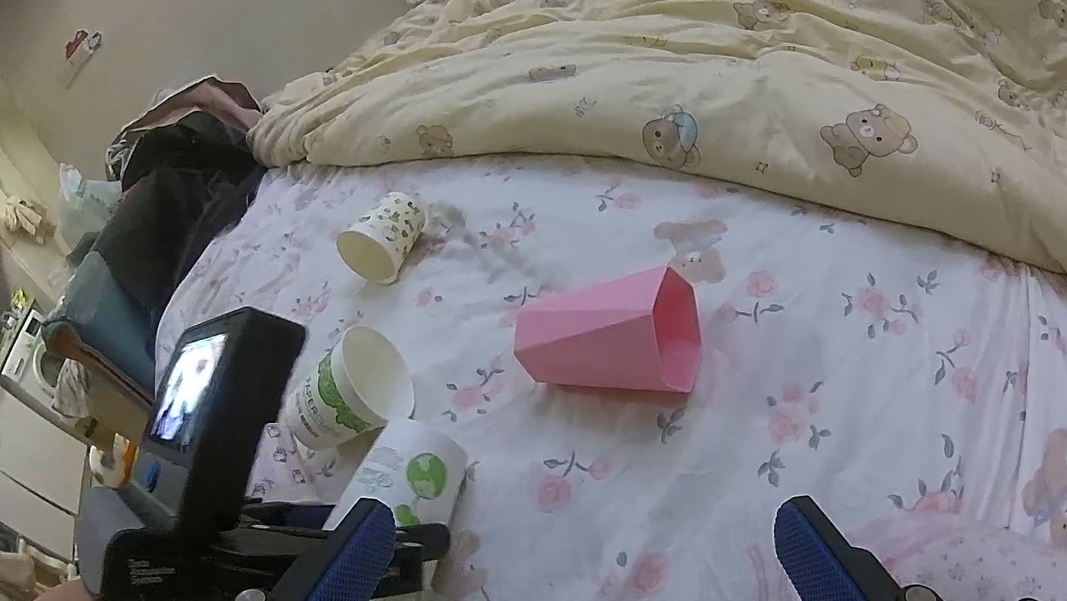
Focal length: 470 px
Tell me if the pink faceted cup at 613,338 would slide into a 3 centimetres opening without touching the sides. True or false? False
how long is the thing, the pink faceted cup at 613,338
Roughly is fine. Around 11 centimetres
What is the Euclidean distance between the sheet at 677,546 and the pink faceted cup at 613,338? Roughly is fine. Around 11 centimetres
